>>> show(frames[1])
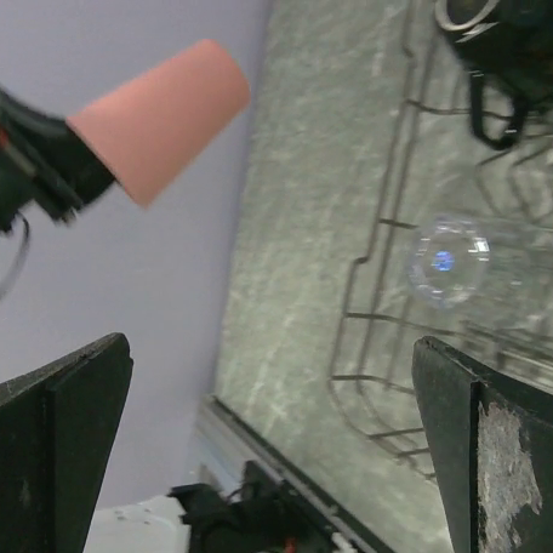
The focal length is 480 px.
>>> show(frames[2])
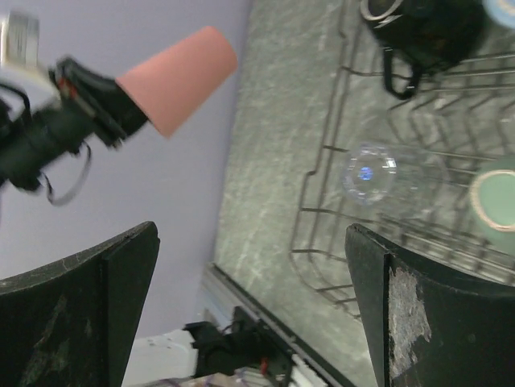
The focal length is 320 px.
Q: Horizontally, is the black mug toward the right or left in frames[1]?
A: right
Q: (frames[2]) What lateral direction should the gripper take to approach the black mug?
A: right
